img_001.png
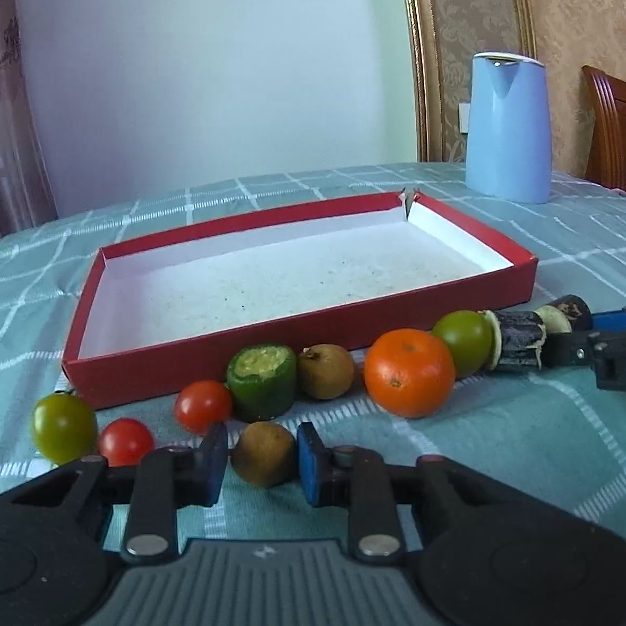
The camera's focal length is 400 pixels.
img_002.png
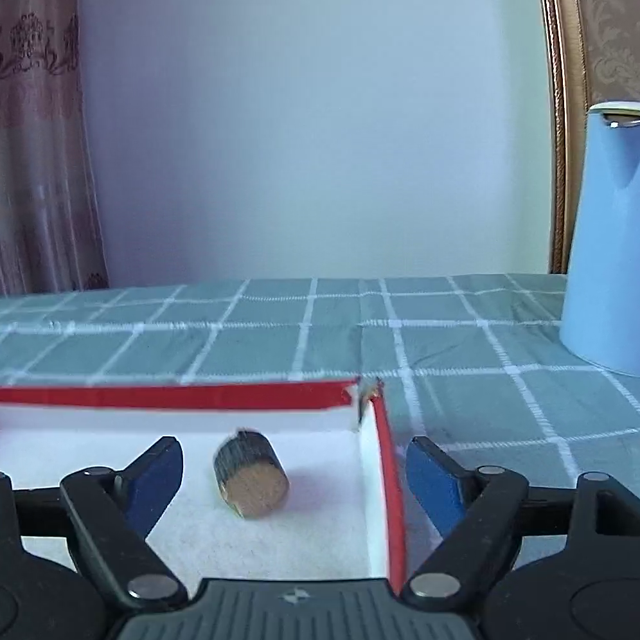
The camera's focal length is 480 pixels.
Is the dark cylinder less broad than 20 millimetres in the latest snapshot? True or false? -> false
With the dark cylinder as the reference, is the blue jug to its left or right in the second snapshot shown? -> right
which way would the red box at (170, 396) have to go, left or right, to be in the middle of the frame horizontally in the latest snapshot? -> right
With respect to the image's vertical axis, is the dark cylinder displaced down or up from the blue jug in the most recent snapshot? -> down
